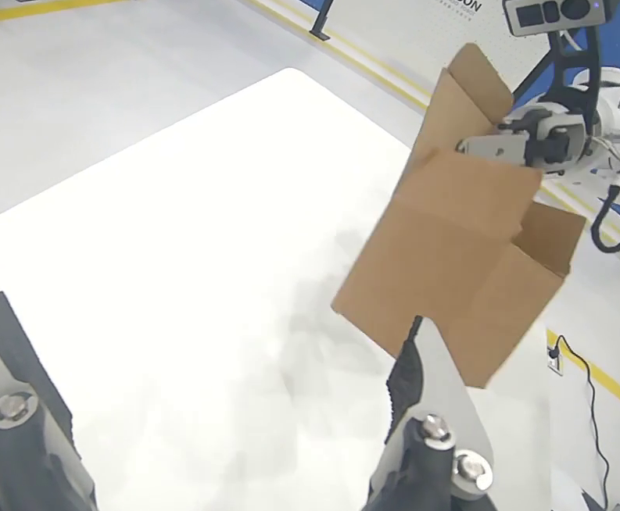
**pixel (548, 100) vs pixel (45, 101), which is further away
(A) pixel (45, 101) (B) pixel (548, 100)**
A

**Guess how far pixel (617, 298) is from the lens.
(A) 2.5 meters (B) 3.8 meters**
A

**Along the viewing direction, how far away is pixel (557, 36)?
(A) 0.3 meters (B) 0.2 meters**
A

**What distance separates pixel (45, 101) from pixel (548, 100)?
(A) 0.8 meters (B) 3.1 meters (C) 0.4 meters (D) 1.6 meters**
D

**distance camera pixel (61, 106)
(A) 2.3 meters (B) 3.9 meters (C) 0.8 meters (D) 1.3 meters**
D

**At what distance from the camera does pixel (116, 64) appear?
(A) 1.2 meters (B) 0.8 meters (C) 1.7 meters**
C

